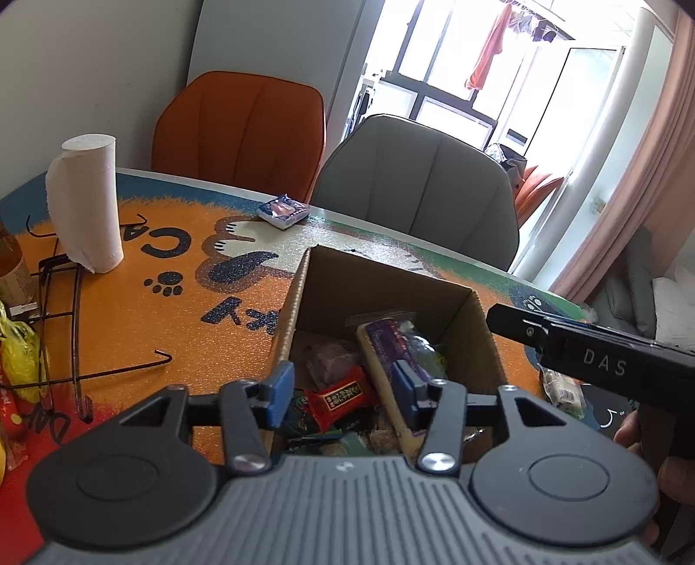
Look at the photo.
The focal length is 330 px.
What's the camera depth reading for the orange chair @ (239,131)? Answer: 0.754 m
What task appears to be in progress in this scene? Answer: Apparently sorting or packing small packaged items.
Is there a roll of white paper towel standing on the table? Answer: Yes, there is.
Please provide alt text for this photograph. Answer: A gripper is positioned in front of a colourful table in a bright room with chairs and a window.
